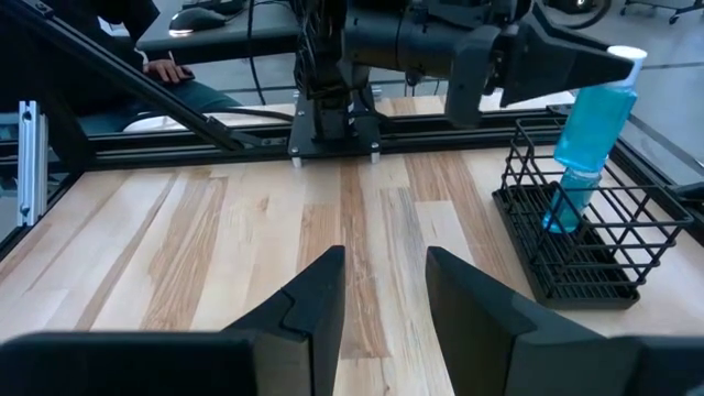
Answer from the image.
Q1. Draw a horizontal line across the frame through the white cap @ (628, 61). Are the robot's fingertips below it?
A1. Yes.

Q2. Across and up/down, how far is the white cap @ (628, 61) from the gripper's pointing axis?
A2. Right: 6.6 inches and up: 2.3 inches.

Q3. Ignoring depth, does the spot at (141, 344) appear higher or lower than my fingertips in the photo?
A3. Lower.

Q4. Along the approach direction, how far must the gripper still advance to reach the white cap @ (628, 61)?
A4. Approximately 5.8 inches.

